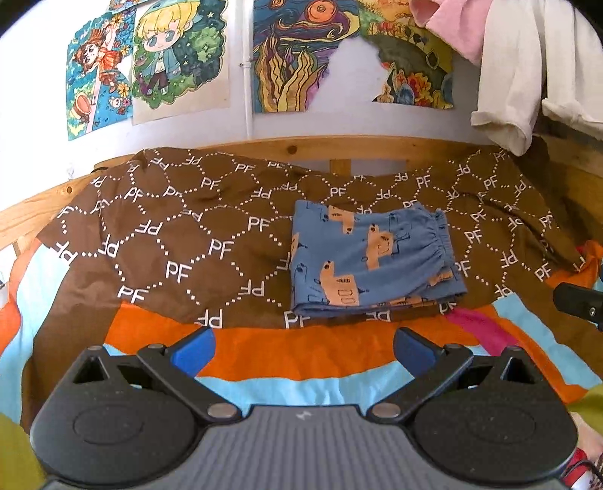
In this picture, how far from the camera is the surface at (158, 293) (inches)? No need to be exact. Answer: 11
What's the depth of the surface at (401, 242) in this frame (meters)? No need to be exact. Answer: 0.33
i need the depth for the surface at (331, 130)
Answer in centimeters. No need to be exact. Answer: 61
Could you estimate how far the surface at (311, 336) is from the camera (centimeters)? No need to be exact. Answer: 29
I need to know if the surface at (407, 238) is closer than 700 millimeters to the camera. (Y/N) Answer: Y
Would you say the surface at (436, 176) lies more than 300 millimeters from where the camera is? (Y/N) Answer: Y
